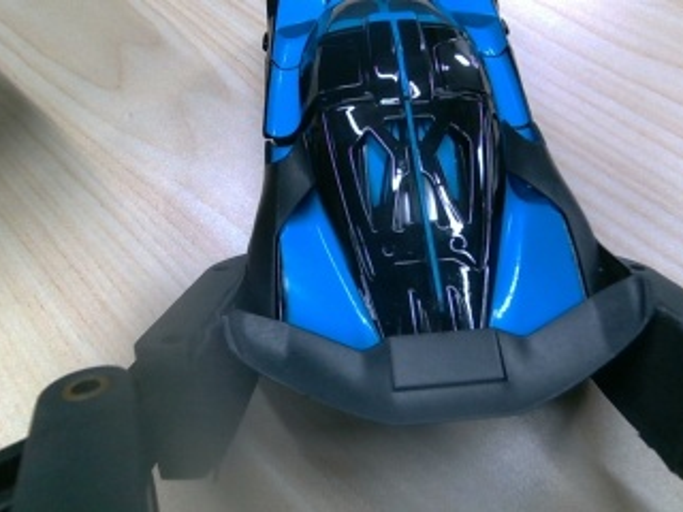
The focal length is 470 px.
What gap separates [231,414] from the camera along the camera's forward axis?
75 mm

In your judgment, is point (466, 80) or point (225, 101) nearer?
point (466, 80)

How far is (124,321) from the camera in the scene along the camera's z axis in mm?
113

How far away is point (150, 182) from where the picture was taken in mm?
134

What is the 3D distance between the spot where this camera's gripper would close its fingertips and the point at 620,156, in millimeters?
72

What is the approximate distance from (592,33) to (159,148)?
0.485 ft

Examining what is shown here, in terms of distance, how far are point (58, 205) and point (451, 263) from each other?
0.11 meters

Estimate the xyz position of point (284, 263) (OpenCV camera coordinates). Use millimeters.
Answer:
(-8, 1, 72)

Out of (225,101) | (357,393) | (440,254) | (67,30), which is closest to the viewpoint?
(357,393)

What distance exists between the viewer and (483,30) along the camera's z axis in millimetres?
114

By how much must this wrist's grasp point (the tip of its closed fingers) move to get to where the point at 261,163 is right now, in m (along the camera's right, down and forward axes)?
(-0.041, -0.033, 0.023)

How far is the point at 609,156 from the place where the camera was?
126mm

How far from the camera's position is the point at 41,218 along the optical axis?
13.1 centimetres

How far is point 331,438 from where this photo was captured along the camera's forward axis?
95 millimetres

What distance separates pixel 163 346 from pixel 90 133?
0.354 feet

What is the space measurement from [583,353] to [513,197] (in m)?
0.03

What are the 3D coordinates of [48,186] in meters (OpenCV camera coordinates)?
(-0.081, -0.019, 0.136)

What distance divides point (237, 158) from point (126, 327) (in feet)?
0.18

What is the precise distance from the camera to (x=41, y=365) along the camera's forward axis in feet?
0.36

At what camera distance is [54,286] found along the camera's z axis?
11.9 cm

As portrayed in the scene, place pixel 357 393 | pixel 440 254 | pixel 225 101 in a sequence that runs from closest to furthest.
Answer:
pixel 357 393 → pixel 440 254 → pixel 225 101

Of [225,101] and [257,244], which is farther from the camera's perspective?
[225,101]

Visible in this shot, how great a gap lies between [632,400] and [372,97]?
0.07 meters

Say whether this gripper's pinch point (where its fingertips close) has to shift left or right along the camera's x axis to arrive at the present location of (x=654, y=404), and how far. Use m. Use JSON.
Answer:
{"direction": "right", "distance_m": 0.030}

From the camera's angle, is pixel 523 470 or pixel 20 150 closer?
pixel 523 470

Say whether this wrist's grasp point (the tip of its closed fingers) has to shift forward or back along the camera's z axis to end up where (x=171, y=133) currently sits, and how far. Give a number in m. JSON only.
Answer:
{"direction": "forward", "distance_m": 0.032}

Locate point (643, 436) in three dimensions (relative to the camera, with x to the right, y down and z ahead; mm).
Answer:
(48, 29, 70)
